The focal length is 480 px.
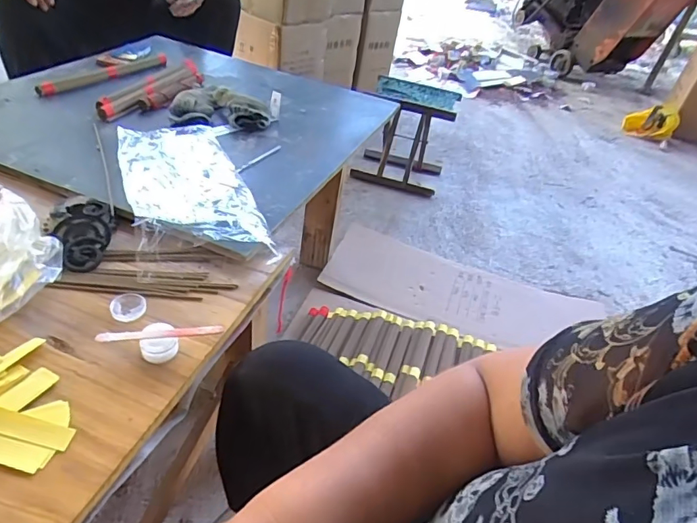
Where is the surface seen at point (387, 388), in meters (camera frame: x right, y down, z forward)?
(0.070, 0.232, 0.886)

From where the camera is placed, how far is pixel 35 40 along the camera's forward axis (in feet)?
3.887

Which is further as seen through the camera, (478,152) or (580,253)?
(478,152)

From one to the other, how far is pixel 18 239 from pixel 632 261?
1604mm

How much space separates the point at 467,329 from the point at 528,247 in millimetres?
449

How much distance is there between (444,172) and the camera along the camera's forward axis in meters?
1.801

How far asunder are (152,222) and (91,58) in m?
0.699

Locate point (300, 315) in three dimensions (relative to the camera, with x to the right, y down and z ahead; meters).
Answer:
(-0.114, 0.128, 1.139)

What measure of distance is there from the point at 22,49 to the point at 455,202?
1.325 meters

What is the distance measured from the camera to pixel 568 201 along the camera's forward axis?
1.759 meters

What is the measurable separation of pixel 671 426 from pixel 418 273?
1118 millimetres

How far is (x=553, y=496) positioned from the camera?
21.3 cm

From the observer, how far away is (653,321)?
0.241 metres

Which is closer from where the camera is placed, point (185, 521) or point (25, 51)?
point (185, 521)

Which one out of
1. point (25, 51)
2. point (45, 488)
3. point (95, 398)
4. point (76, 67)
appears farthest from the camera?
point (25, 51)

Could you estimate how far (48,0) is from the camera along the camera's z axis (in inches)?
46.38

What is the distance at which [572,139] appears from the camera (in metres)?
2.198

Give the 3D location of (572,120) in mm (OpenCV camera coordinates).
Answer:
(1064, -673, 2365)

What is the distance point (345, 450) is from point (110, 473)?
0.234 metres

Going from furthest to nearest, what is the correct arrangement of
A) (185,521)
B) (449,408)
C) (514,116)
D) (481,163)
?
(514,116) > (481,163) > (185,521) > (449,408)

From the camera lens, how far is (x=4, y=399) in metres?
0.422

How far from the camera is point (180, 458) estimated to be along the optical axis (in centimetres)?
65.8

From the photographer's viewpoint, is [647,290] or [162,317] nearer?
[162,317]
